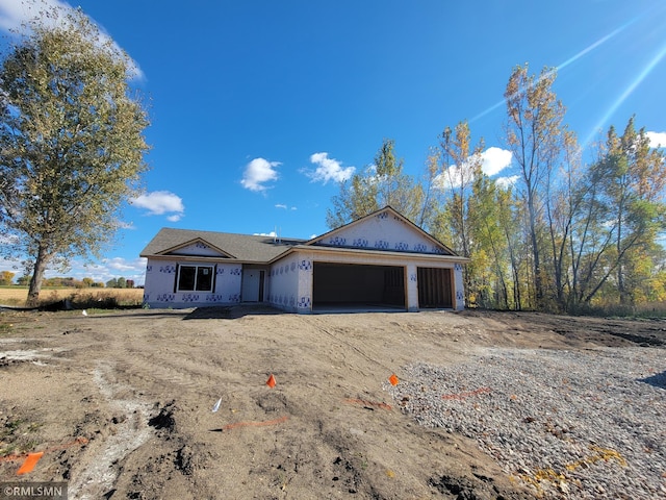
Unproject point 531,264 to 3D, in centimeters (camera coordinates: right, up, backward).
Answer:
(1831, -130, -2562)

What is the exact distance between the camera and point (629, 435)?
326 cm

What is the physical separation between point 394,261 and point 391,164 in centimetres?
1578

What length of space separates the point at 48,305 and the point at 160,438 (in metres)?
16.4

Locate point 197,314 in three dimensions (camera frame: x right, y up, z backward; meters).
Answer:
(-6.01, -2.83, -12.27)

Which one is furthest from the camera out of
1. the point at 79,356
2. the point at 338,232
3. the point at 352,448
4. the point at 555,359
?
the point at 338,232

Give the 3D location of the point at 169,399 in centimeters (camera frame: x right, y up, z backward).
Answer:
(-221, -201, -373)

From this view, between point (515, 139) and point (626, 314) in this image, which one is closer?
point (626, 314)

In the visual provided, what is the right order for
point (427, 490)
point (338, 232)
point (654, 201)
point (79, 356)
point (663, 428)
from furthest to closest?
point (654, 201), point (338, 232), point (79, 356), point (663, 428), point (427, 490)

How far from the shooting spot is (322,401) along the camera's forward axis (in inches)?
154

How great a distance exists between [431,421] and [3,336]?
10375 millimetres

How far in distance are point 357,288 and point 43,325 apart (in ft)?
57.2

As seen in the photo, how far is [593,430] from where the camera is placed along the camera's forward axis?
3344 mm

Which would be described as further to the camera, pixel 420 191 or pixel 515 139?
pixel 420 191

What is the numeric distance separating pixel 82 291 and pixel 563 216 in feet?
112

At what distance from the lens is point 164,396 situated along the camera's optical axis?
12.6 ft

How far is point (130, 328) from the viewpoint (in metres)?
8.63

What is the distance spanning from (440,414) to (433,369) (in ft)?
7.21

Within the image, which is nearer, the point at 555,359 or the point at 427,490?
the point at 427,490

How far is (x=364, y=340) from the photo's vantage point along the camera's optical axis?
27.0 ft

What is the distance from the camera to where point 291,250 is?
13.0m

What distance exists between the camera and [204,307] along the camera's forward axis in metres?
15.6

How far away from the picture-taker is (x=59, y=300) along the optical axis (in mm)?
13930
